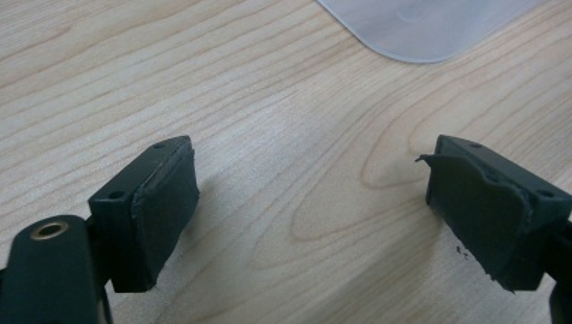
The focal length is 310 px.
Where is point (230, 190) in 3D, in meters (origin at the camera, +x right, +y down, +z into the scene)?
(-0.019, 0.010, 0.104)

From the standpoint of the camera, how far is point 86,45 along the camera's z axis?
5.12 inches

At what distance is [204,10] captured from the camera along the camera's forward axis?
0.138 metres

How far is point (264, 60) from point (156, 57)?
0.149 feet

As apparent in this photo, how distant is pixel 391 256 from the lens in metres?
0.095

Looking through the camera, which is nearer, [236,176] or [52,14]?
[236,176]

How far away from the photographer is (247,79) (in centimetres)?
12.3

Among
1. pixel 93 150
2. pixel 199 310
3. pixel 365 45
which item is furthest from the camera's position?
pixel 365 45

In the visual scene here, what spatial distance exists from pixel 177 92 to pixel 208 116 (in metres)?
0.017

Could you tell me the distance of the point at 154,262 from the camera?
0.227 ft

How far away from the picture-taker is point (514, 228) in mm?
64

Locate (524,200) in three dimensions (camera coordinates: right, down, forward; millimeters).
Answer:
(49, 8, 62)

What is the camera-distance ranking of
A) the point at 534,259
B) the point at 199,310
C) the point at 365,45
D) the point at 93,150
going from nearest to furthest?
the point at 534,259 → the point at 199,310 → the point at 93,150 → the point at 365,45

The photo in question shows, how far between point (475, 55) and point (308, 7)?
76mm

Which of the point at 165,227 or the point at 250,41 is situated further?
the point at 250,41

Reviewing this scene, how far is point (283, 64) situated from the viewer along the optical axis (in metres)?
0.126

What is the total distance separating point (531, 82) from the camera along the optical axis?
123 mm

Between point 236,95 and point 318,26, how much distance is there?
5.0 cm

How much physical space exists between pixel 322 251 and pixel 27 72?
0.136m

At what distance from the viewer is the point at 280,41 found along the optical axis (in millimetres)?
131

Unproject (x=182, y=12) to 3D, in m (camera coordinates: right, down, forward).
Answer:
(-0.047, -0.068, 0.138)

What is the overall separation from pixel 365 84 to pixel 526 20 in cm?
8.6

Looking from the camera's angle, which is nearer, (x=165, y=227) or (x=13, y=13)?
(x=165, y=227)
